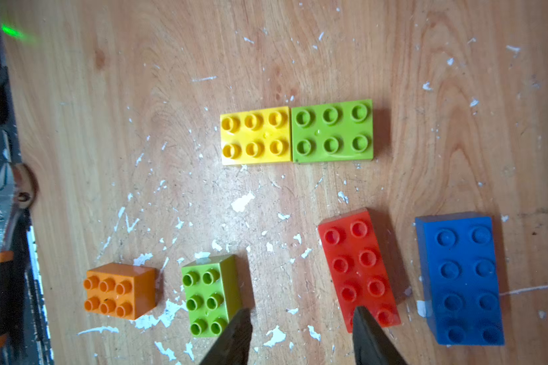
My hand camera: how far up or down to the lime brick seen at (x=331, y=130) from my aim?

60 millimetres up

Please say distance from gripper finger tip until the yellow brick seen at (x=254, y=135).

approx. 103 millimetres

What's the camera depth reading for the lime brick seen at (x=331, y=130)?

approx. 133 millimetres

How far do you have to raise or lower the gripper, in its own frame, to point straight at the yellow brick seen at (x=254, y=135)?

55 millimetres up

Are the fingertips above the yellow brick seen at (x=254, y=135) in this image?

no

